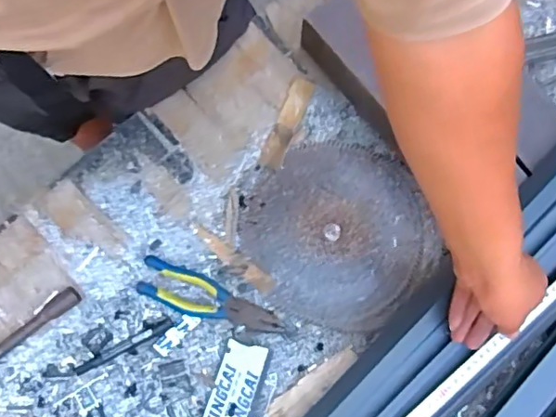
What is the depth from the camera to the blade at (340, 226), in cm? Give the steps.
Edge pixels: (239, 239), (440, 239)
Real size across the view: about 26.8 cm
Size in the image = 440 - 239 = 201 px
Focal length: about 570 px
Depth = focal length * real size / size in the image = 570 * 26.8 / 201 = 76.0 cm
